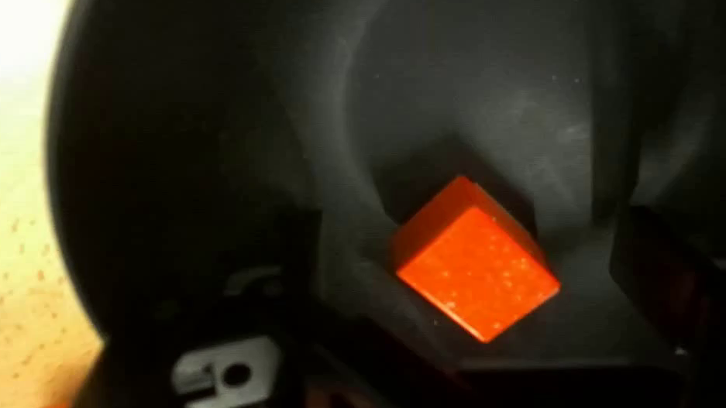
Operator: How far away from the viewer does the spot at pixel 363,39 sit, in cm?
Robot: 13.5 centimetres
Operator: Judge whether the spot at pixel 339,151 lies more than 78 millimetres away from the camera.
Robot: yes
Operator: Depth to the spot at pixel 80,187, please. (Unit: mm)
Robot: 98 millimetres
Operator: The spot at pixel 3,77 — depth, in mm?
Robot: 141 millimetres
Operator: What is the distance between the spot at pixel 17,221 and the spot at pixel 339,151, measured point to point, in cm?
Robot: 9.4 centimetres
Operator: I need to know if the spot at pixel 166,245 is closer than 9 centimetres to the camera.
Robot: no
